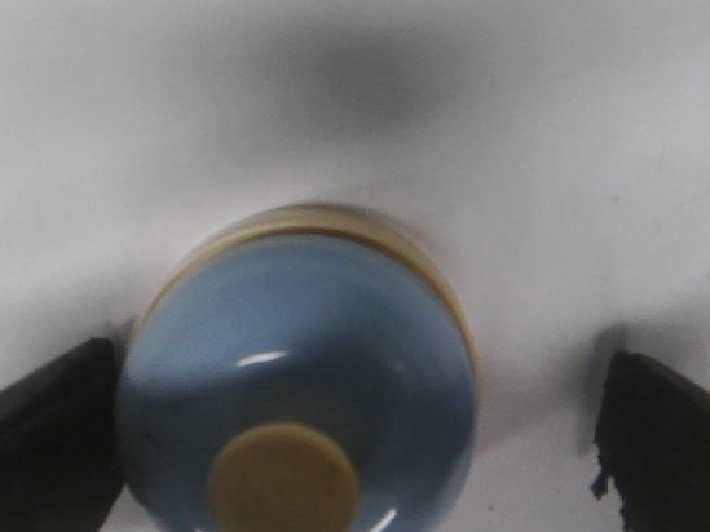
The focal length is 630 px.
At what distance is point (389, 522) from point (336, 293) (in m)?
0.03

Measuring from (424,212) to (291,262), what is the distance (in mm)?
35

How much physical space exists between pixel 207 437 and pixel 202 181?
5.0 centimetres

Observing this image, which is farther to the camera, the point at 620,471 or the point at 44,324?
the point at 44,324

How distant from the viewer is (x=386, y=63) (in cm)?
11.5

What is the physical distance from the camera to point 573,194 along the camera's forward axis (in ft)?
0.39

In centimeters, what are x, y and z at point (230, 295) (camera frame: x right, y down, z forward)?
(-1.8, 0.4, 9.3)

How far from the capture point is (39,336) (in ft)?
0.41

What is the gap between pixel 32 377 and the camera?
0.09 metres

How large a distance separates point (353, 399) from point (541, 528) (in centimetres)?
6.9

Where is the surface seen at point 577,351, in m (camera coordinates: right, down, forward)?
(0.044, 0.017, 0.125)

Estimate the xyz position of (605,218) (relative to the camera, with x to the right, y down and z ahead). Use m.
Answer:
(0.048, -0.009, 0.120)

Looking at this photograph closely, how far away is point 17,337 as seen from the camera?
4.93 inches

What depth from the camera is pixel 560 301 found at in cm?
12.3

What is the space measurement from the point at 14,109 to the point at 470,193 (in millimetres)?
84

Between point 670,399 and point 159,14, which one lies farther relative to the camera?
point 159,14

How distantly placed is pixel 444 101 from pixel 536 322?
0.05 meters

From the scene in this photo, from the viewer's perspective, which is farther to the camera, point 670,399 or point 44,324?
point 44,324

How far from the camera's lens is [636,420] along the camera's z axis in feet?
0.31

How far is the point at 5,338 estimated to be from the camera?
0.411 ft

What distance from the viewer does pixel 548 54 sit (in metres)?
0.11
